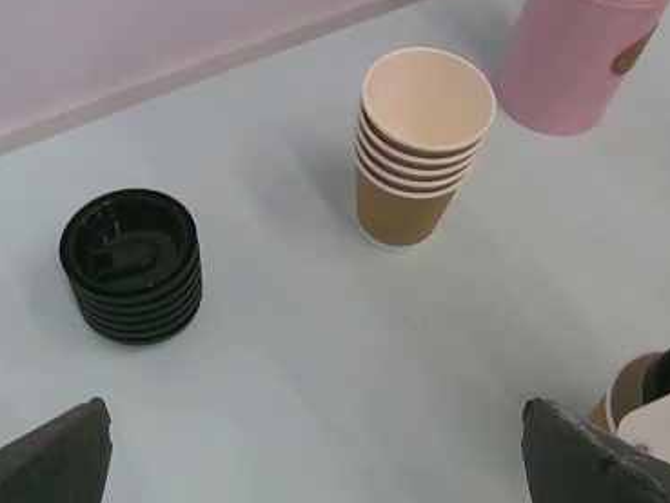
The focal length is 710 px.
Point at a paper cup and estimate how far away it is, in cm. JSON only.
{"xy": [427, 98], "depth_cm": 50.6}
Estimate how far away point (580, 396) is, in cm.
52.2
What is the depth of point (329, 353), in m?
0.523
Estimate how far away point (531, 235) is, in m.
0.584
